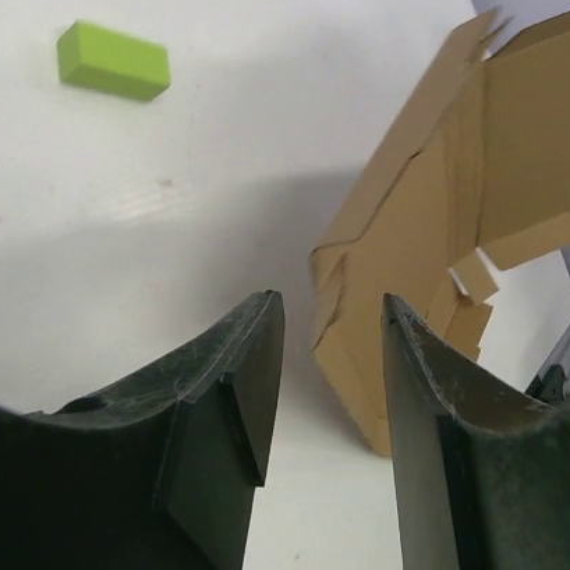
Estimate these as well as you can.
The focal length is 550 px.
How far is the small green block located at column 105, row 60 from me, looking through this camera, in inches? 11 in
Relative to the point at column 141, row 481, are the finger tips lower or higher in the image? higher
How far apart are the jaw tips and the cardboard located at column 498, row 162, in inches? 9 in
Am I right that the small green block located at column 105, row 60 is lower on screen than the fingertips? no
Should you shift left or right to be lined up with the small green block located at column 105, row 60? left
